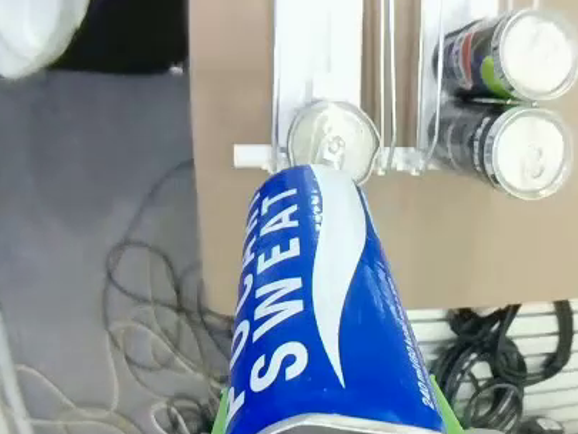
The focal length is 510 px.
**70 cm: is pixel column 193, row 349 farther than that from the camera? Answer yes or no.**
Yes.

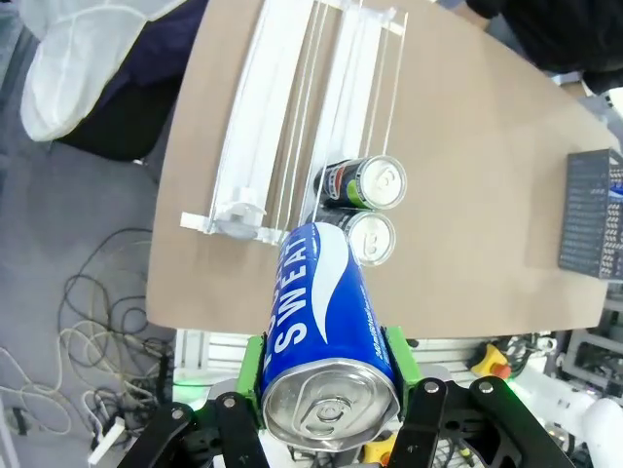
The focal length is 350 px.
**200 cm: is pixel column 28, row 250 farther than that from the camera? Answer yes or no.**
No.

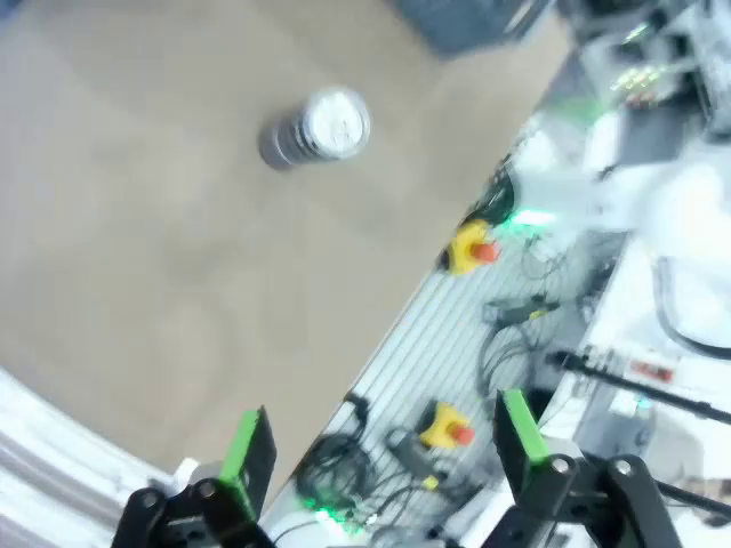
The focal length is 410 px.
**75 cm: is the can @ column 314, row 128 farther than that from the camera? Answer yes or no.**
No.

